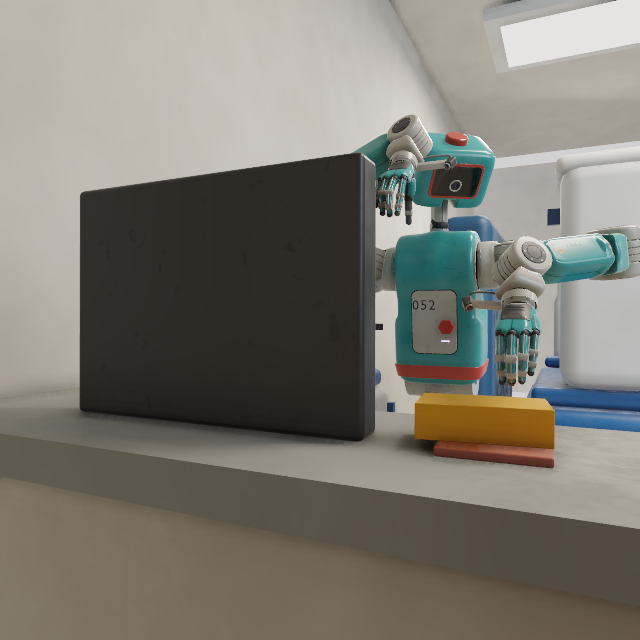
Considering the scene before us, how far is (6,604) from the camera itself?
0.797 m

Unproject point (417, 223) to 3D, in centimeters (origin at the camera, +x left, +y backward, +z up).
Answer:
(-75.8, -402.8, 75.0)

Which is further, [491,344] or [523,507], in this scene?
[491,344]

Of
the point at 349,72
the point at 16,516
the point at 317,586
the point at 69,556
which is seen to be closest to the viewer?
the point at 317,586

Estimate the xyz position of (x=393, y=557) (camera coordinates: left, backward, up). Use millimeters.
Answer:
(-76, -536, -245)

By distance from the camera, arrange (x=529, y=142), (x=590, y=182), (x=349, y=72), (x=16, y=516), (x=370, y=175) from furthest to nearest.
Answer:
(x=529, y=142) > (x=349, y=72) > (x=590, y=182) > (x=16, y=516) > (x=370, y=175)

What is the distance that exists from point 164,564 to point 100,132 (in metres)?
1.034

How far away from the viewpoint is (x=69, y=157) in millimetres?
1186

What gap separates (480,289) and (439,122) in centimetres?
414.3

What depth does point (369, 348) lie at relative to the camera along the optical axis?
69.1 centimetres

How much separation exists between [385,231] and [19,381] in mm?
2551

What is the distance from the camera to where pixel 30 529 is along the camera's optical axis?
773 mm

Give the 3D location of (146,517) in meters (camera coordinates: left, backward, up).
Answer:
(0.227, -0.677, -0.258)

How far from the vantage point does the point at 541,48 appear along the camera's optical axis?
147.15 inches

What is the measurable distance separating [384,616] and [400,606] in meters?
0.022

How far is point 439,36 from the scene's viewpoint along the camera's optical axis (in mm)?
3775

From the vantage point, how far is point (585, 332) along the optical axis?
1.609 meters

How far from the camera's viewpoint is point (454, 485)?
1.652 feet

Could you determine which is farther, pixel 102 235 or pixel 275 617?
pixel 102 235

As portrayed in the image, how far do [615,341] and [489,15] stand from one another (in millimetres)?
2778

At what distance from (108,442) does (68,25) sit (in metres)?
1.019

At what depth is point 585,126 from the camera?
18.140 feet

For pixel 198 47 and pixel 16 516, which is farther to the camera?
pixel 198 47
